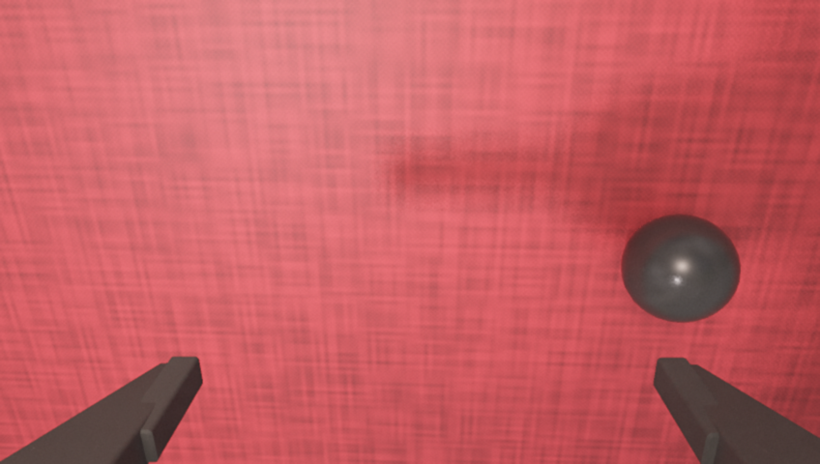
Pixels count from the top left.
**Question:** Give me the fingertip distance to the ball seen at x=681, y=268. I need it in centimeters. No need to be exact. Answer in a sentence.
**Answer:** The ball seen at x=681, y=268 sits 12 cm from the gripper's fingertips.

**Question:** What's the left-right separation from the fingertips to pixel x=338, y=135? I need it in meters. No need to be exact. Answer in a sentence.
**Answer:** In the left-right direction, pixel x=338, y=135 is displaced from the claw by 0.04 m to the left.

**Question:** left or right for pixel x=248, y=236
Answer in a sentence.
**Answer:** With the gripper as reference, pixel x=248, y=236 sits to the left.

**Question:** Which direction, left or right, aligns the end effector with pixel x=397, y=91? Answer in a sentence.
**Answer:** Relative to the gripper, pixel x=397, y=91 is on the left.

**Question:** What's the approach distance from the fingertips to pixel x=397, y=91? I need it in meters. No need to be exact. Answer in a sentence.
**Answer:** The forward distance from the fingertips along the gripper's pointing direction to pixel x=397, y=91 is 0.12 m.

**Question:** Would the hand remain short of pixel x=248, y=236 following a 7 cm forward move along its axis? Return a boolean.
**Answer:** True

